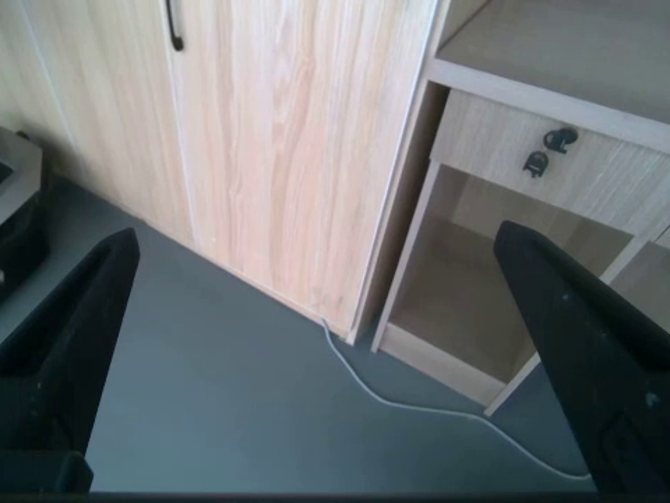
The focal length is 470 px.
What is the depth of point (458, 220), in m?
1.123
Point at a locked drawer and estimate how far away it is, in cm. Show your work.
Location: (627, 186)
Edges: (558, 206), (583, 130)
Size in pixels = sqrt((583 - 558)**2 + (206 - 130)**2) = 80 px
Actual size ~ 10.1 cm
Depth = focal length * actual size / size in pixels = 470 * 10.1 / 80 = 59.3 cm
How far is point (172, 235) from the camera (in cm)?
116.3
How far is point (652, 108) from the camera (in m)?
0.501
